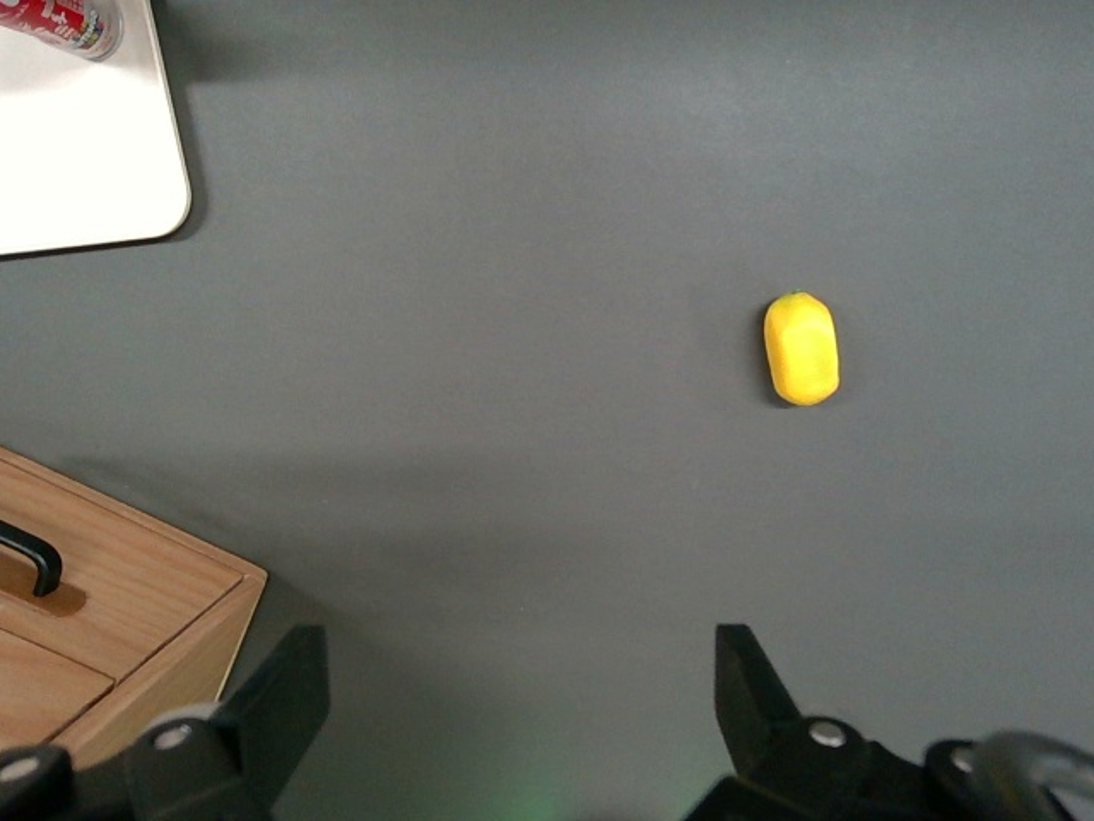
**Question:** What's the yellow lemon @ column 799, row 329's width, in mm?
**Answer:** 45 millimetres

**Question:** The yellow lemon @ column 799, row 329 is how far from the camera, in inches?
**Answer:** 17.8 inches

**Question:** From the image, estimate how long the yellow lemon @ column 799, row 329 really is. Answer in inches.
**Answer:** 3.1 inches

